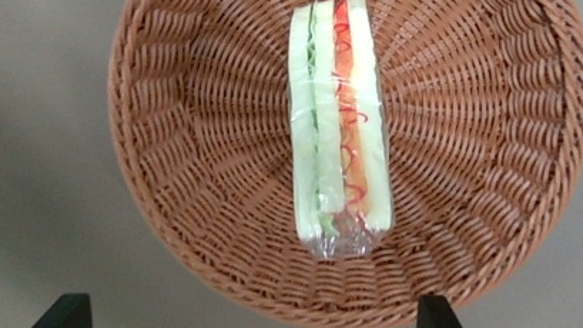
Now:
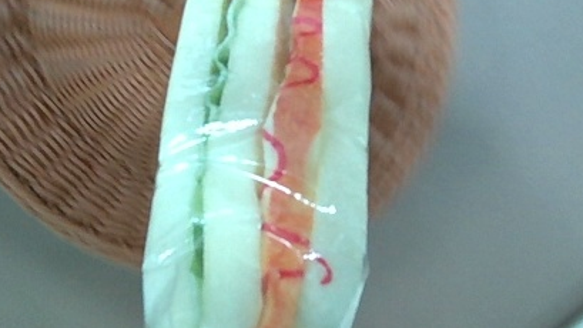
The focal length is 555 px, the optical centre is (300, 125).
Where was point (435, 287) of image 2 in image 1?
out of view
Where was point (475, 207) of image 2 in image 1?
[579, 271]
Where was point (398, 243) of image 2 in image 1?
[506, 301]
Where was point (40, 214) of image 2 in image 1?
[198, 268]
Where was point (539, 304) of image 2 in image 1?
out of view
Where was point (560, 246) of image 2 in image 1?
out of view
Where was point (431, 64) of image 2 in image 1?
[570, 152]
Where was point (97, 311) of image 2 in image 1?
out of view
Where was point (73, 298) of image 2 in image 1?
out of view
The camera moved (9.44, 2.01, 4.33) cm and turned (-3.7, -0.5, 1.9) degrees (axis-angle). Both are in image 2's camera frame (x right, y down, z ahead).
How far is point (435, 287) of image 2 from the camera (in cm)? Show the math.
In image 1: out of view, so can't triangulate
Depth ≈ 38.2 cm
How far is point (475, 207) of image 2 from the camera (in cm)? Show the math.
In image 1: (579, 271)
Lens distortion: small
Corrected for the turn = (579, 271) rotated by (3.7, 0.5, -1.9) degrees = (585, 225)
Shift in x = 585 − 475 = 110 px
Pixels from centre = 585 − 300 = 285 px
Depth = (focal length × move right − pixels from centre × move ahead) ÷ shift = (555 × 9.44 − 285 × 4.33) ÷ 110 = (5239.2 − 1234.05) ÷ 110 = 4005.15 ÷ 110 = 36.4 cm
